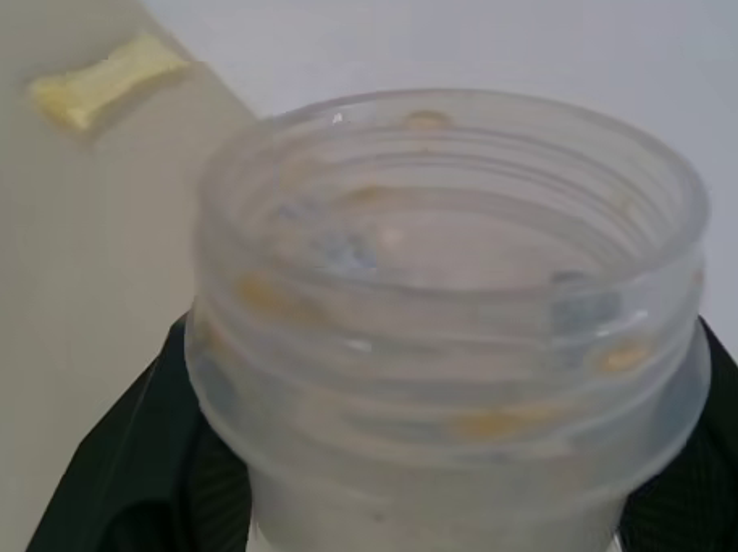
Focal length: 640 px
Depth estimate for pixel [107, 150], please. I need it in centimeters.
Approx. 45 cm.
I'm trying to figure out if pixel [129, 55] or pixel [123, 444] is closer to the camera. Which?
Pixel [123, 444].
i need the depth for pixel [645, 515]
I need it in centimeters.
Approx. 7 cm.
